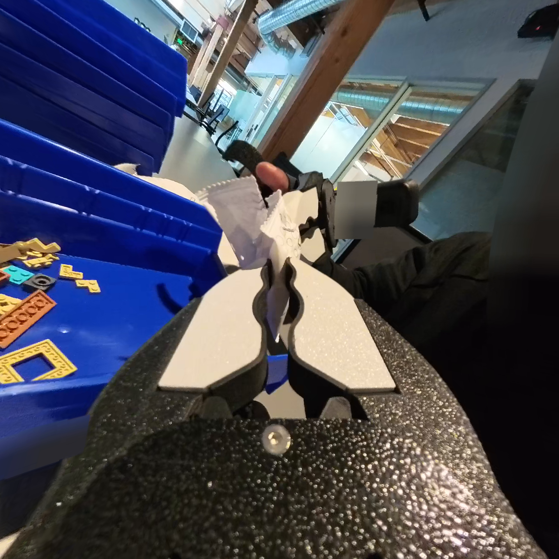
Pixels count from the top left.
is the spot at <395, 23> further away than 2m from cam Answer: Yep
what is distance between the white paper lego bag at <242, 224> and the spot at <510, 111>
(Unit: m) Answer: 2.74m
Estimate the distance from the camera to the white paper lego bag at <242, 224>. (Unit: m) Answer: 0.13m
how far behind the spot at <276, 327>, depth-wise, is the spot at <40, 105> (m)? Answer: 0.16m
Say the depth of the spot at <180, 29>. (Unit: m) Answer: 4.79m
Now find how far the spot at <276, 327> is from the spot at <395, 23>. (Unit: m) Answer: 4.60m
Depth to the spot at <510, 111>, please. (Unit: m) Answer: 1.79m
